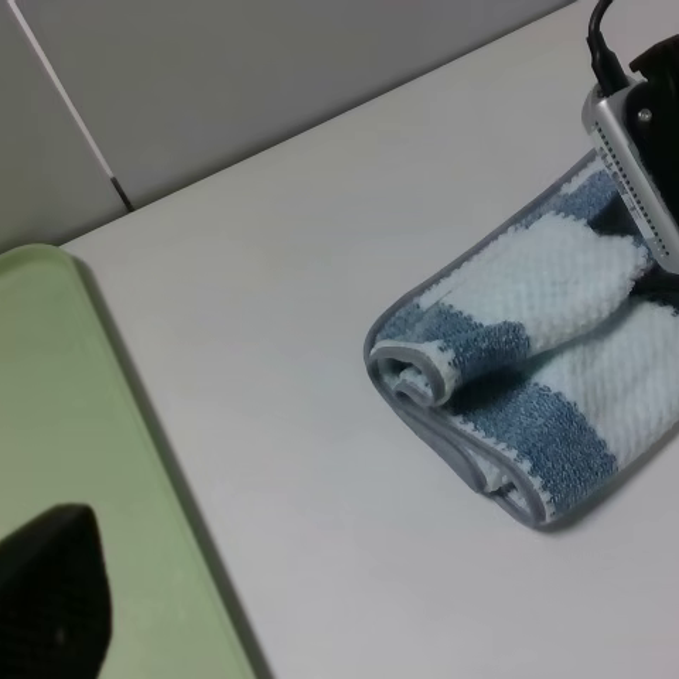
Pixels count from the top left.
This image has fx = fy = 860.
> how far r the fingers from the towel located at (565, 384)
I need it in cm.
33cm
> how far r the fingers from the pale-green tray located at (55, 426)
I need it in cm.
44cm
